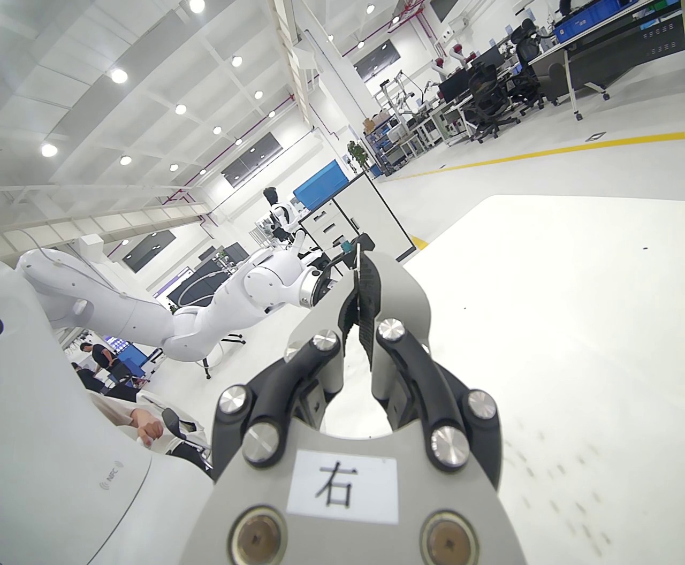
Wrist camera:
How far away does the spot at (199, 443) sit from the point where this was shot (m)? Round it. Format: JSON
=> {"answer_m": 1.4}
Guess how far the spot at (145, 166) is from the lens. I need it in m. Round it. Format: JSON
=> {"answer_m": 4.7}
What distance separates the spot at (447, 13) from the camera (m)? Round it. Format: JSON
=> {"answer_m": 5.2}
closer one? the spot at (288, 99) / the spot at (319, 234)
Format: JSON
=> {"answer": "spot at (319, 234)"}
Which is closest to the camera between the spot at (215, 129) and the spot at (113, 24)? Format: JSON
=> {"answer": "spot at (113, 24)"}
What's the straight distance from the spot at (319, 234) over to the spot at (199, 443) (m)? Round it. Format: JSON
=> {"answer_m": 1.6}
